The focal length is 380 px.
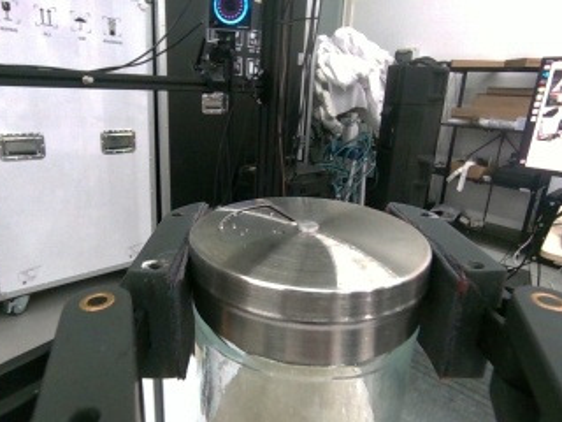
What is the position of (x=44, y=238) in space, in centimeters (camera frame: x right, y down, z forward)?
(-103.2, 11.9, 160.8)

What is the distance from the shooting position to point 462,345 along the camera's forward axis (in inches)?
2.96

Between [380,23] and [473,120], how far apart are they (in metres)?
1.165

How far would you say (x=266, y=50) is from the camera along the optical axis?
4.144ft

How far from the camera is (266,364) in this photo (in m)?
0.070

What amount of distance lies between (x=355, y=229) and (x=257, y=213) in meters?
0.024

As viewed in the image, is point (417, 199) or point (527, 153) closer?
point (527, 153)

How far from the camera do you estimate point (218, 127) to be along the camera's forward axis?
1994mm

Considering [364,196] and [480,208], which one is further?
[480,208]

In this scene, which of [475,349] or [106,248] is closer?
[475,349]

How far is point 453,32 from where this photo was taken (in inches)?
110.79

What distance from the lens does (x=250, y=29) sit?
41.56 inches

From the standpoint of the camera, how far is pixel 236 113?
2038mm

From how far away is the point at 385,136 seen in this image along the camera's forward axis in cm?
232.3

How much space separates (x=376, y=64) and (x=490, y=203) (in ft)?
4.351

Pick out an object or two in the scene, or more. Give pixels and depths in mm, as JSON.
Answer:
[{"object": "metal-lidded jar", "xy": [309, 264], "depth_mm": 72}]

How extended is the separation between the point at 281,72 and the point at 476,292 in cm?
128.7

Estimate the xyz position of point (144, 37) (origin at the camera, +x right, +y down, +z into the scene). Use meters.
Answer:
(-0.616, -0.782, 1.685)
